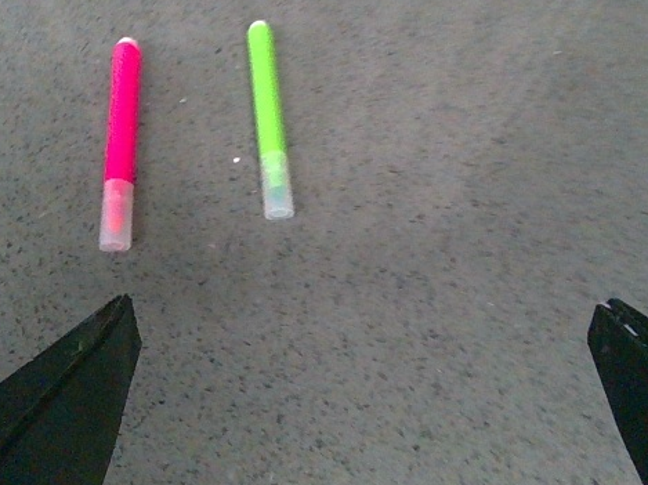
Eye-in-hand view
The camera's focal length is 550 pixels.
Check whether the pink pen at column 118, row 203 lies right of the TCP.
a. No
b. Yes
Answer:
a. No
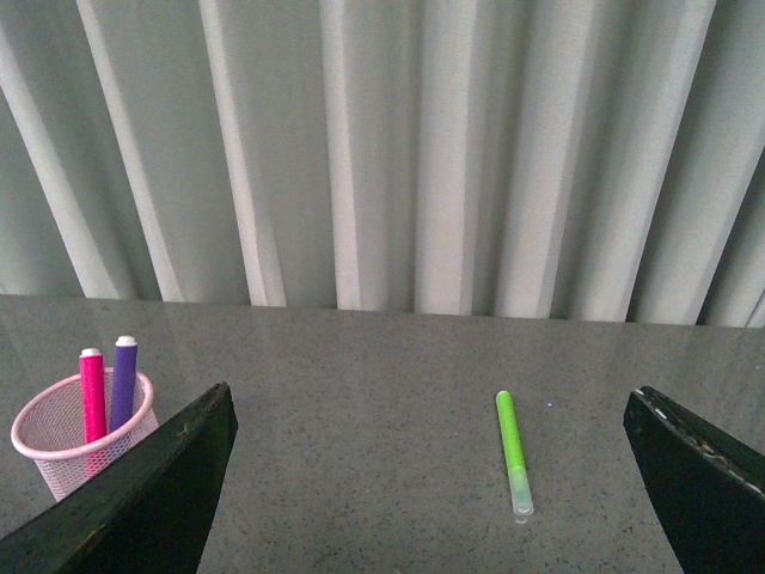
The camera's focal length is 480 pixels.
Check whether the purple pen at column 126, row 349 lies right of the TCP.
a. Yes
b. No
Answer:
b. No
